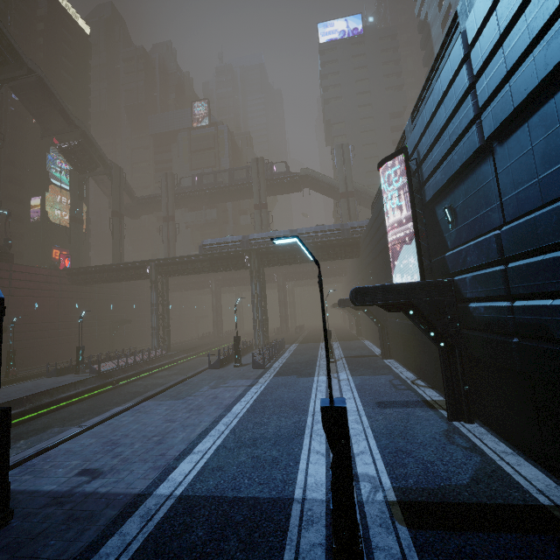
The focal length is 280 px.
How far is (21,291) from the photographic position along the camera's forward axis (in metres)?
32.5

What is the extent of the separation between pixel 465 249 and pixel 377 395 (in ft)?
25.2

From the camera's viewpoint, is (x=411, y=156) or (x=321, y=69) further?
(x=321, y=69)

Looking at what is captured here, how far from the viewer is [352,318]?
167 feet

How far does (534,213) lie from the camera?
6105mm

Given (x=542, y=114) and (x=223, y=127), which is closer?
(x=542, y=114)

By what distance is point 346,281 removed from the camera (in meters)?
56.1

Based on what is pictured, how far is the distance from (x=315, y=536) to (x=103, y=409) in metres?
17.8

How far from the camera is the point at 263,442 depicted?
923cm

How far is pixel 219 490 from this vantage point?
6852 mm

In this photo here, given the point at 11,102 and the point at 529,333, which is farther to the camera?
the point at 11,102

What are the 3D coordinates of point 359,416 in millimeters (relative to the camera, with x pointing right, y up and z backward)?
(3042, -5261, -10758)

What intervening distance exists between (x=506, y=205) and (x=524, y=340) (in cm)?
342

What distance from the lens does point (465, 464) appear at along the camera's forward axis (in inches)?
282

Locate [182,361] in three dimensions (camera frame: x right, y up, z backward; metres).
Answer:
(-11.99, -10.05, -34.41)

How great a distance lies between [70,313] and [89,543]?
41717 millimetres

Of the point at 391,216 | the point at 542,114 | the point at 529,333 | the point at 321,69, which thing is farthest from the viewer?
the point at 321,69

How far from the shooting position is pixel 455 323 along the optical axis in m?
9.79

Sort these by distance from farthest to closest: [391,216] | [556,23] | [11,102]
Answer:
[11,102]
[391,216]
[556,23]

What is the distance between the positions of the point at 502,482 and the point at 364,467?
119 inches

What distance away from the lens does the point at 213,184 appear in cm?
5019

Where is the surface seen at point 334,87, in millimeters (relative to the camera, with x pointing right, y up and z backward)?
(12146, 42851, -62188)

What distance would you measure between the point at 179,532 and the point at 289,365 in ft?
55.4
